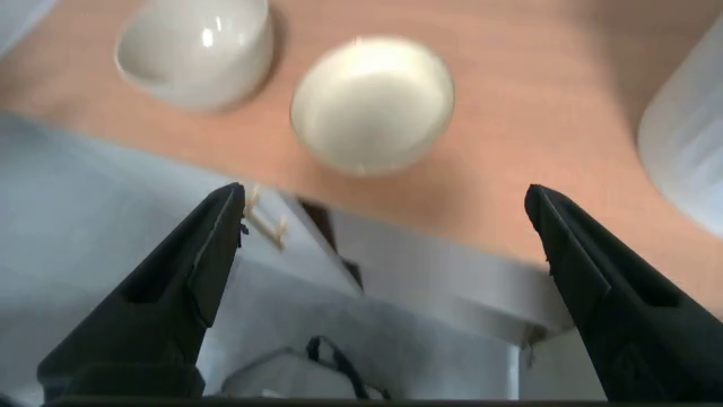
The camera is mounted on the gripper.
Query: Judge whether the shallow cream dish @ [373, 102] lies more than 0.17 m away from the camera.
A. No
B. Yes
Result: B.
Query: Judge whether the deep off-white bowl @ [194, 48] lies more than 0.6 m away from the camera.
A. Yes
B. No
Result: B.
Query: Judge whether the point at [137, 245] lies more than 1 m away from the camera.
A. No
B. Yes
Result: A.
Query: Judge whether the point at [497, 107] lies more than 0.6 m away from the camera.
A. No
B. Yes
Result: A.
